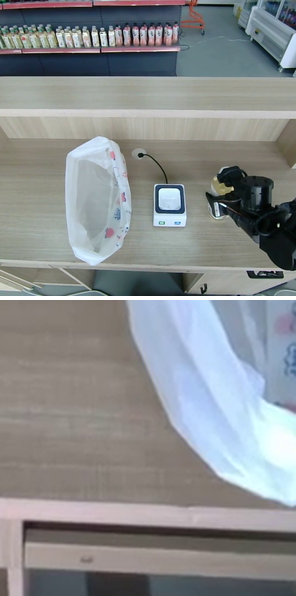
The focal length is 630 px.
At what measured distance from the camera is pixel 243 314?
1.879ft

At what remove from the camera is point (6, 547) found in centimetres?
51.7

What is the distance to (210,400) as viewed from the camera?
1.420ft

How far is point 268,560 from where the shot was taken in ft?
1.854

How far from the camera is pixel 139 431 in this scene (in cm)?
48.3

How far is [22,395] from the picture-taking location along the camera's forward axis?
484mm

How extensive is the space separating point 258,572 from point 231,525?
14.1cm

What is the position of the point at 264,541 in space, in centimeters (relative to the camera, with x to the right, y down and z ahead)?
(9.2, 7.8, 54.9)

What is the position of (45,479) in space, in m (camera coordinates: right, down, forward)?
(-0.073, 0.022, 0.440)

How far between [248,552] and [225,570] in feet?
0.133

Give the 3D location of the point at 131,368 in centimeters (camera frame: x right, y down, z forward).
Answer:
(-1.6, -6.3, 52.1)

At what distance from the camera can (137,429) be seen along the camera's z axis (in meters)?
0.483

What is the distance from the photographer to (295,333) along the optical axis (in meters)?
0.553

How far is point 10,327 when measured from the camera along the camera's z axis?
525 millimetres

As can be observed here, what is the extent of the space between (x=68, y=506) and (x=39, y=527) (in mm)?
83
